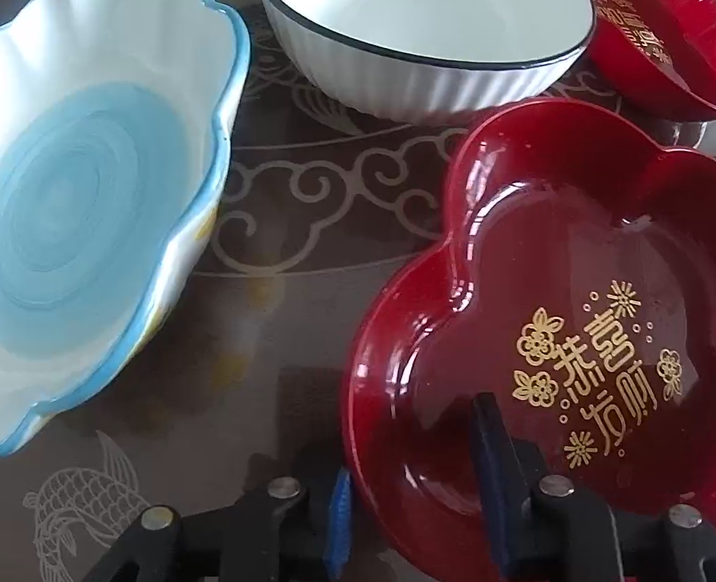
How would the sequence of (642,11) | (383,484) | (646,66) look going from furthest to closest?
(642,11), (646,66), (383,484)

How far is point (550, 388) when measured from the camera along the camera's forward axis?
0.121 meters

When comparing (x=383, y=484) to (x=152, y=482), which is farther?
(x=152, y=482)

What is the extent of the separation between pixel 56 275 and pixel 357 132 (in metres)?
0.130

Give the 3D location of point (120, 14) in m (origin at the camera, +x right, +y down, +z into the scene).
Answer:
(-0.111, -0.121, 0.140)

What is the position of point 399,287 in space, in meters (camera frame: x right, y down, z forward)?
(0.010, -0.001, 0.100)

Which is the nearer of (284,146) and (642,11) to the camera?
(284,146)

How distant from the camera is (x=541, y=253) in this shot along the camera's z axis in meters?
0.131

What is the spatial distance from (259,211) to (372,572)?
0.429 ft

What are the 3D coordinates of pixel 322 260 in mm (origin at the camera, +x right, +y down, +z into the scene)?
(-12, -10, 147)

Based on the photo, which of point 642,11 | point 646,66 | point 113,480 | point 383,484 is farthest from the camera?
point 642,11

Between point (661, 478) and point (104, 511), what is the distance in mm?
198

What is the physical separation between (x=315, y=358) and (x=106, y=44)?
170 millimetres

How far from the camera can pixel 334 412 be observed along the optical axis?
0.134m

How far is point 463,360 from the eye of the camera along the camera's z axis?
0.396ft

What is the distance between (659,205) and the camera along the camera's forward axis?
13.0 centimetres

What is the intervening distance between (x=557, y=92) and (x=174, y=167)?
0.561 feet

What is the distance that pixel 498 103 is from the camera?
0.116 metres

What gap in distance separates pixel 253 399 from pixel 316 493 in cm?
5.8

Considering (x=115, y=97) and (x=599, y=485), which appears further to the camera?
(x=115, y=97)

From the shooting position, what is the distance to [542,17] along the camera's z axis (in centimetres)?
12.9

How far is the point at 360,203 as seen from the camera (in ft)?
0.503

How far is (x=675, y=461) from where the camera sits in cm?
11.2
